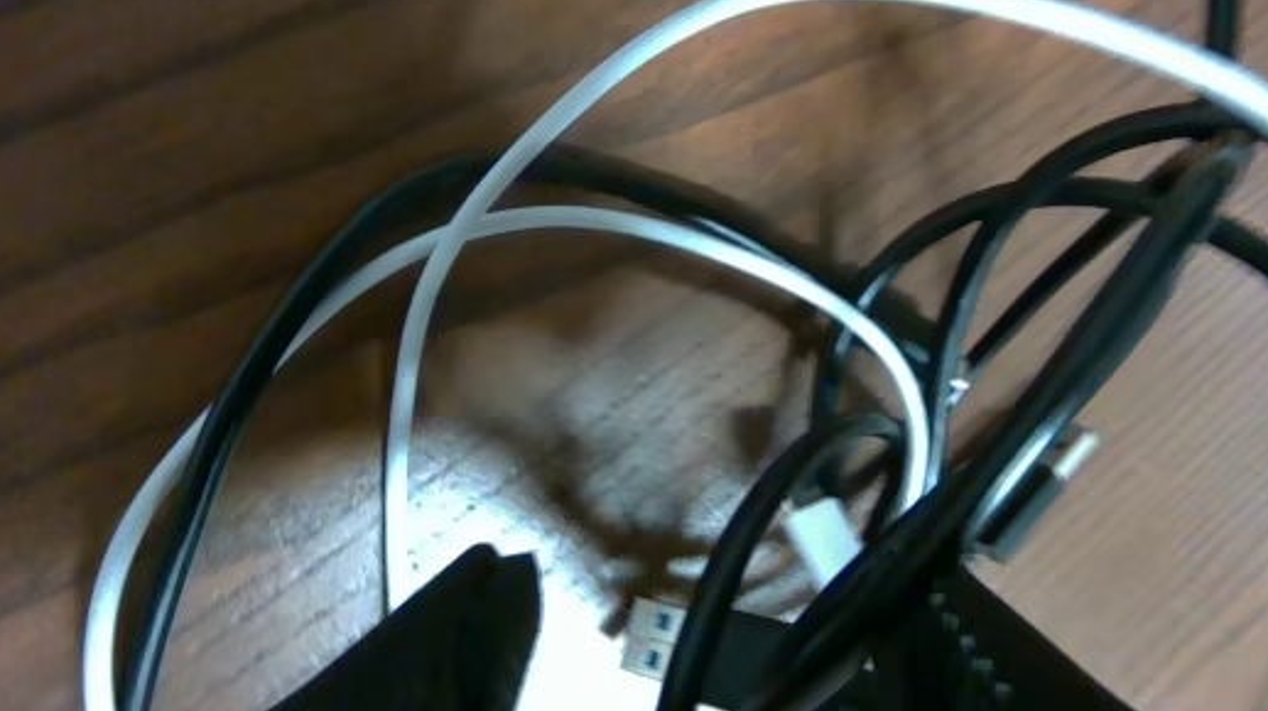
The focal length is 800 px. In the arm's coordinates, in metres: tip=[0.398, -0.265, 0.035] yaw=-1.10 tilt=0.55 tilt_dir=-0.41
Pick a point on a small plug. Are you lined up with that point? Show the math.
Small plug: pixel (651, 633)
Where the gripper would land: (595, 487)
Offset right in the image ≈ 0.010 m
Offset up in the image ≈ -0.027 m
Image right, in the arm's axes = (cos(yaw), sin(yaw)) = (cos(-1.10), sin(-1.10)) = (0.454, -0.891)
Image up, in the arm's axes = (-sin(yaw), cos(yaw)) = (0.891, 0.454)
Move = offset right * image right + offset up * image up = 0.010 * (0.454, -0.891) + (-0.027) * (0.891, 0.454) = (-0.020, -0.021) m
Target = tip + move = (0.398, -0.265) + (-0.020, -0.021) = (0.378, -0.286) m
Distance to move = sqrt((-0.020)^2 + (-0.021)^2) = 0.029 m
Lined up (within 0.02 m)? 0.029 >= 0.02, so no
